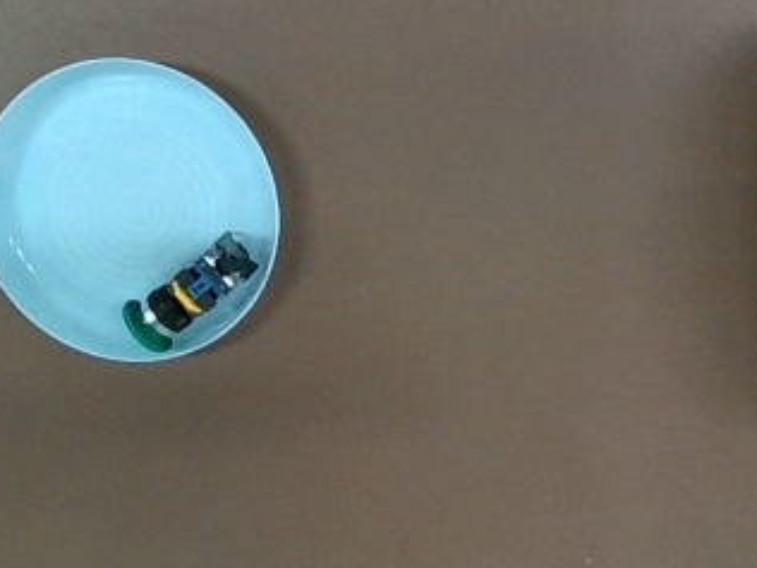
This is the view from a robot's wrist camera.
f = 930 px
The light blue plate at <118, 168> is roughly 18.5 centimetres across.
